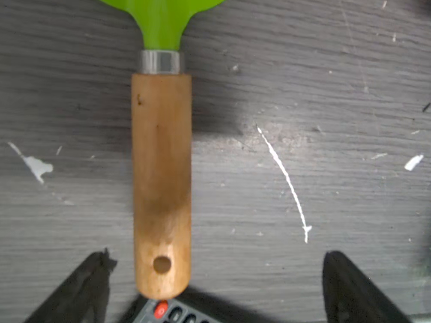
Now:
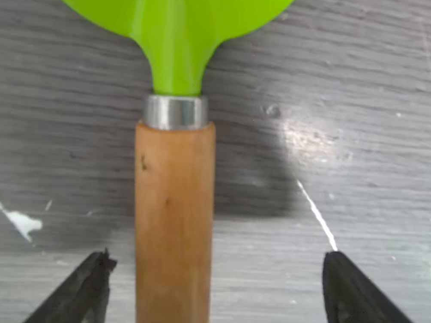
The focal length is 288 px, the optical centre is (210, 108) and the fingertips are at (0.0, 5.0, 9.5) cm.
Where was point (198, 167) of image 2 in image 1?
[179, 101]
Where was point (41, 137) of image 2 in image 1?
[54, 92]
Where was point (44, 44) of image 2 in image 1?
[59, 16]
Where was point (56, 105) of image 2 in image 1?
[67, 65]
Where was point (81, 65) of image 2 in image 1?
[87, 33]
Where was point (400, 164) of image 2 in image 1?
[335, 112]
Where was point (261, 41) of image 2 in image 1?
[224, 15]
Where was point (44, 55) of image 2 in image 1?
[58, 25]
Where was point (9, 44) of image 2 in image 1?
[31, 16]
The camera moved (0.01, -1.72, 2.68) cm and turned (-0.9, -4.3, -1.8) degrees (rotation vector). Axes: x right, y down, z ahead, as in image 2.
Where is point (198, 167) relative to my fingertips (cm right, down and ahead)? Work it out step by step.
Match in image 1: (179, 101)
Lens distortion: small
Corrected for the turn = (179, 101) rotated by (0.9, 4.3, 1.8) degrees = (201, 96)
Shift in y = 96 - 167 = -71 px
Pixels from centre = 96 - 108 = -12 px
Depth = (focal length * move down - pixels from centre * move ahead) / shift = (288 * (-1.72) - (-12) * 2.68) / (-71) = (-495.36 - (-32.16)) / (-71) = -463.2 / (-71) = 6.5 cm
Right of the camera = (x - centre x) * depth / focal length = (198 - 210) * 6.5 / 288 = -0.3 cm
Down from the camera = (y - centre y) * depth / focal length = (167 - 108) * 6.5 / 288 = 1.3 cm
From the fingertips = (right, down, depth) - fingertips = (-0.3, 1.3, 6.5) - (0.0, 5.0, 9.5) = (-0.3, -3.7, -3.0) cm
Between the fingers? no
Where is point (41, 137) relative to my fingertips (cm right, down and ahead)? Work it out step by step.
Match in image 1: (54, 92)
Lens distortion: small
Corrected for the turn = (54, 92) rotated by (0.9, 4.3, 1.8) degrees = (81, 84)
Shift in y = 84 - 137 = -53 px
Pixels from centre = 84 - 108 = -24 px
Depth = (focal length * move down - pixels from centre * move ahead) / shift = (288 * (-1.72) - (-24) * 2.68) / (-53) = (-495.36 - (-64.32)) / (-53) = -431.04 / (-53) = 8.1 cm
Right of the camera = (x - centre x) * depth / focal length = (41 - 210) * 8.1 / 288 = -4.8 cm
Down from the camera = (y - centre y) * depth / focal length = (137 - 108) * 8.1 / 288 = 0.8 cm
From the fingertips = (right, down, depth) - fingertips = (-4.8, 0.8, 8.1) - (0.0, 5.0, 9.5) = (-4.8, -4.2, -1.4) cm
Between the fingers? no
